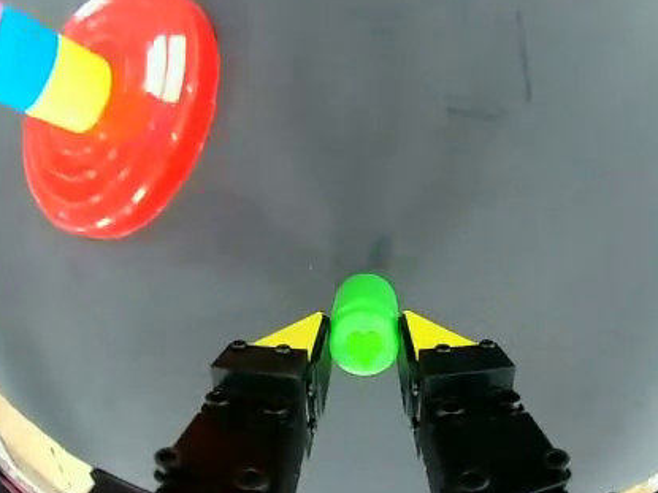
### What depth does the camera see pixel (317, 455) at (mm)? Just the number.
190

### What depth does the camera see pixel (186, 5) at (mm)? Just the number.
148

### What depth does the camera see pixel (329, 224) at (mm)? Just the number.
171

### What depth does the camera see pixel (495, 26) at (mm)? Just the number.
147

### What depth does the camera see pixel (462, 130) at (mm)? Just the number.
158

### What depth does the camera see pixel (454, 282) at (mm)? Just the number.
168

